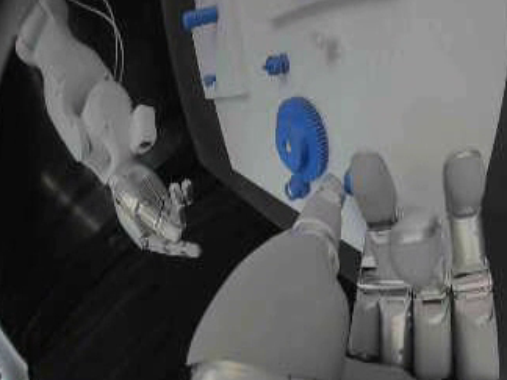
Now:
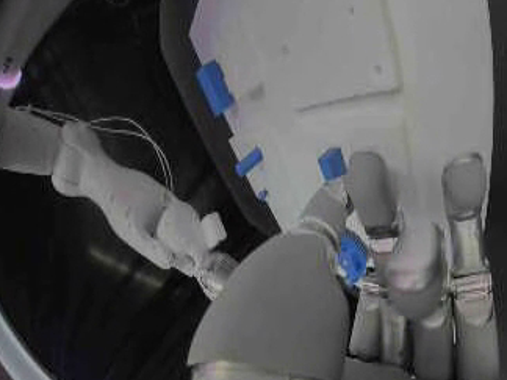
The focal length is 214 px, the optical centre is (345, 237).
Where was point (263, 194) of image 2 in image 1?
[211, 83]
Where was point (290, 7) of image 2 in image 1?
out of view
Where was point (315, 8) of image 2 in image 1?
out of view
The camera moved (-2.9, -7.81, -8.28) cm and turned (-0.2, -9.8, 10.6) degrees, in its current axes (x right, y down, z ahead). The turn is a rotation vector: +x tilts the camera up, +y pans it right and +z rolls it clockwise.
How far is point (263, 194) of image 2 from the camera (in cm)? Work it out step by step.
In image 1: (211, 83)
Lens distortion: too large to triangulate
Depth ≈ 32.6 cm
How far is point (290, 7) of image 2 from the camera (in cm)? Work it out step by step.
In image 1: out of view, so can't triangulate
Depth ≈ 11.8 cm
